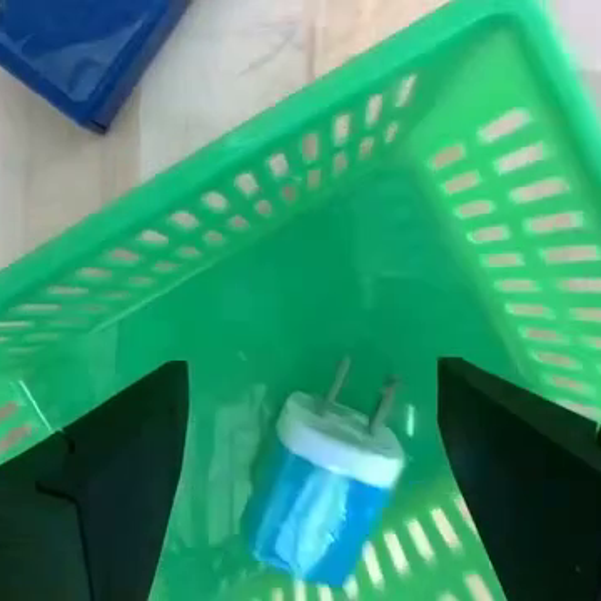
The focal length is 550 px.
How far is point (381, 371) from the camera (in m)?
0.160
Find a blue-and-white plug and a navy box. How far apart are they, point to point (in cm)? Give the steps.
Blue-and-white plug: at (326, 484), depth ≈ 13.5 cm
Navy box: at (75, 50), depth ≈ 13.7 cm
Offset across the image ≈ 12.7 cm
Depth offset = 13.7 − 13.5 = 0.2 cm
Straight-line distance = √(offset across the image² + depth offset²) = √(12.7² + 0.2²) = 12.7 cm
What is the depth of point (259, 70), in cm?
15.5
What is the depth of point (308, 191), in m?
0.141
